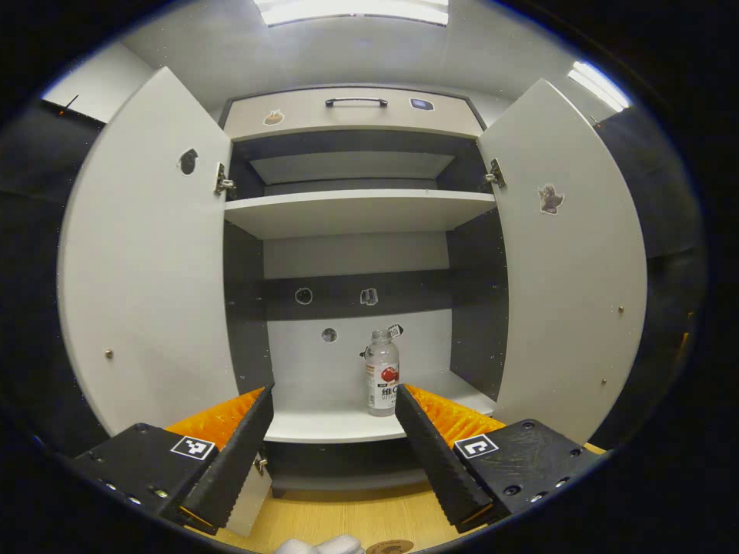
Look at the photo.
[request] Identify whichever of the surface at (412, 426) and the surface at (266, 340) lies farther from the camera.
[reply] surface at (266, 340)
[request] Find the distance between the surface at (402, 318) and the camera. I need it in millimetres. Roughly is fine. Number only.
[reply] 594
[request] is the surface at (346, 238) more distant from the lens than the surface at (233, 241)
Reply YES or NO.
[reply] YES
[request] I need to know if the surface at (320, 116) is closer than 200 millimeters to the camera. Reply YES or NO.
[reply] NO
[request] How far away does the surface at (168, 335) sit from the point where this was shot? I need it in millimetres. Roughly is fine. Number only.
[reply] 169
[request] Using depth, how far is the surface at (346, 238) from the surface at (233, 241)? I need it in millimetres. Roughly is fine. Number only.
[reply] 280
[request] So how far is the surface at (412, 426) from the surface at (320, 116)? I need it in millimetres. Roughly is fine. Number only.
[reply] 479
